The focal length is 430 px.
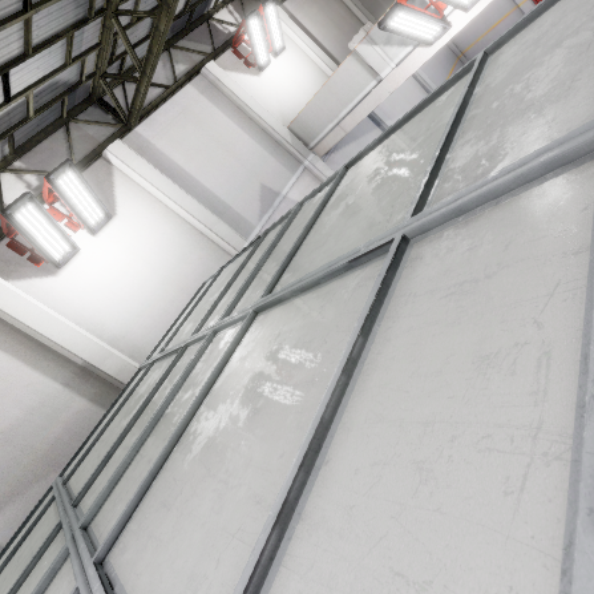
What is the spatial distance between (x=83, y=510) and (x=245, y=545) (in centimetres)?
332

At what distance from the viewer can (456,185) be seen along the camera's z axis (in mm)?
2013

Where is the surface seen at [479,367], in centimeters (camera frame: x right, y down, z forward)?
(52, 19, 117)

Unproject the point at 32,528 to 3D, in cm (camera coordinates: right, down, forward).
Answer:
(-326, 285, 603)

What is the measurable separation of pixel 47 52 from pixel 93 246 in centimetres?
384

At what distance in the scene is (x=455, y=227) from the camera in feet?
5.78

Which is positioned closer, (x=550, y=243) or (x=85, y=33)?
(x=550, y=243)

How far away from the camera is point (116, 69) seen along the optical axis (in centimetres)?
1055

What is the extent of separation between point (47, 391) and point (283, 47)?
11991 mm

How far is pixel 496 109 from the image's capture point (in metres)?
2.19

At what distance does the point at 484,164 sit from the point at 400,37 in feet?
29.6

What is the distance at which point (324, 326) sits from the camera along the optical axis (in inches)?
89.9

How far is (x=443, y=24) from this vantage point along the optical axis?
8093 millimetres

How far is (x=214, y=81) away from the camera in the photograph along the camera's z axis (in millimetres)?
12058

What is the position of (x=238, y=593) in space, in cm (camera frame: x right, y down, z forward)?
(-16, 88, 139)

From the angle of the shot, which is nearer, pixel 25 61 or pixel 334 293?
pixel 334 293

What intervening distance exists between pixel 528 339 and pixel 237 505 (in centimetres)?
136

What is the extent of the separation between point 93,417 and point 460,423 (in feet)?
30.8

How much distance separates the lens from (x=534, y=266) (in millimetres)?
1213

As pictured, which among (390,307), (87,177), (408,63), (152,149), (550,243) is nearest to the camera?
(550,243)

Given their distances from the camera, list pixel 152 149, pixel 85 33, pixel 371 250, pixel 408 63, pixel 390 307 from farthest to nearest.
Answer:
pixel 152 149 → pixel 408 63 → pixel 85 33 → pixel 371 250 → pixel 390 307

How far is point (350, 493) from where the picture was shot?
131 cm

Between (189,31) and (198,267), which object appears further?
(189,31)
